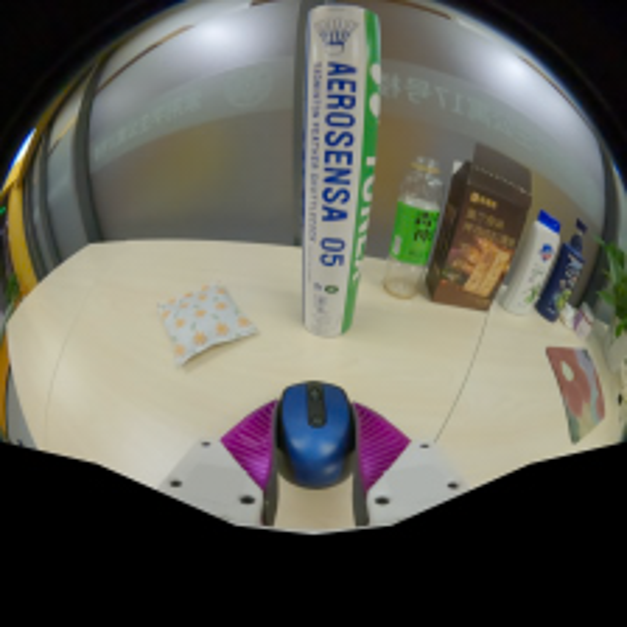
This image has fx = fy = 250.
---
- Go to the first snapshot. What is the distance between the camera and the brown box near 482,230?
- 26.1 cm
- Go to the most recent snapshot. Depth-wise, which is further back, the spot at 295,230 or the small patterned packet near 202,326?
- the spot at 295,230
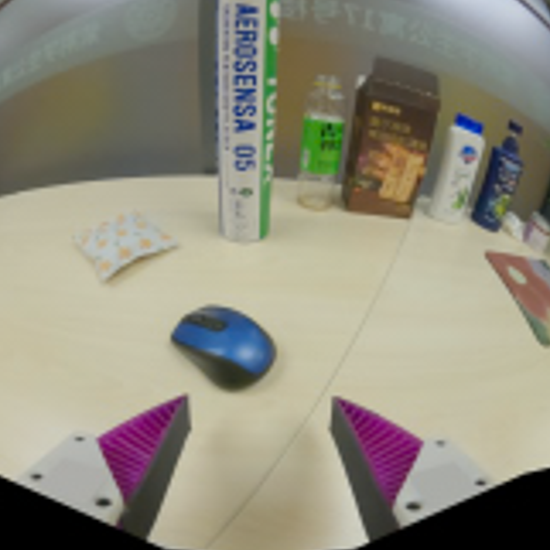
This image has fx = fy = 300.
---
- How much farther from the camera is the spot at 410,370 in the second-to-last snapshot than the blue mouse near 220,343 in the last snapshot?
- 3.7 cm
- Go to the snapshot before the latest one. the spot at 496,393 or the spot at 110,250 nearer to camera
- the spot at 496,393
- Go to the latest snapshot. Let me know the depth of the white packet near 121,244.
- 32.3 cm
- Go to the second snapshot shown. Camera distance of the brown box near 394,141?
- 38.0 cm
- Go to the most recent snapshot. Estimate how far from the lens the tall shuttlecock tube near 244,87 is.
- 25.6 cm
